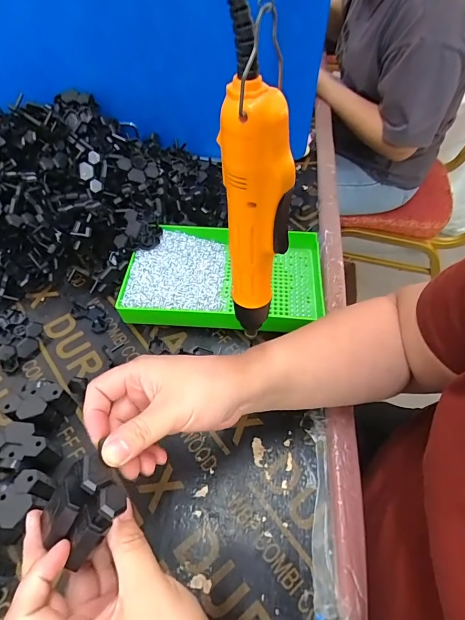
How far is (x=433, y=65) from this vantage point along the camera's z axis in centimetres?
70.2

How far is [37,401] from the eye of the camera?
0.365 m

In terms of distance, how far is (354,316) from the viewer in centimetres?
38.3

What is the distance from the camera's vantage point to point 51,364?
0.435 metres

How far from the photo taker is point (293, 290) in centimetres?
48.6

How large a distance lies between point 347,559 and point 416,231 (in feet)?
3.052

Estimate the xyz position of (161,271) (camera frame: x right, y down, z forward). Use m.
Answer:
(-0.090, -0.049, 0.476)

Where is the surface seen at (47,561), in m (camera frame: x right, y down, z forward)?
(-0.111, 0.151, 0.225)

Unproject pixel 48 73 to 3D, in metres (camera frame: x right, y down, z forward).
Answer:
(-0.279, -0.358, 0.563)

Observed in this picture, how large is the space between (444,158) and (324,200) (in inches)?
38.91

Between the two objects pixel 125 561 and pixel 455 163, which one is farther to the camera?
pixel 455 163

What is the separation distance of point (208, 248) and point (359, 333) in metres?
0.243

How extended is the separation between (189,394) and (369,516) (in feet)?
0.778

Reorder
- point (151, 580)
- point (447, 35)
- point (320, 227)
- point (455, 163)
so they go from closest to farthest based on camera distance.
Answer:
point (151, 580), point (320, 227), point (447, 35), point (455, 163)

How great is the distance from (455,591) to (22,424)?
1.175 ft

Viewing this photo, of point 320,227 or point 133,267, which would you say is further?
point 320,227

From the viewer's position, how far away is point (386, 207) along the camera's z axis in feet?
3.421

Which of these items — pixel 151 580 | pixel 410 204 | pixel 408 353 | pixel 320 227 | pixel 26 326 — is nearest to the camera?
pixel 151 580

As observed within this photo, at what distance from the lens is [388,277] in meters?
1.146

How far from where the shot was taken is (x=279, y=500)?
34.9cm

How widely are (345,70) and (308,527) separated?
92.4cm

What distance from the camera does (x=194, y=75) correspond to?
51.0 centimetres

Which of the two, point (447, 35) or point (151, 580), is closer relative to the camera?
point (151, 580)
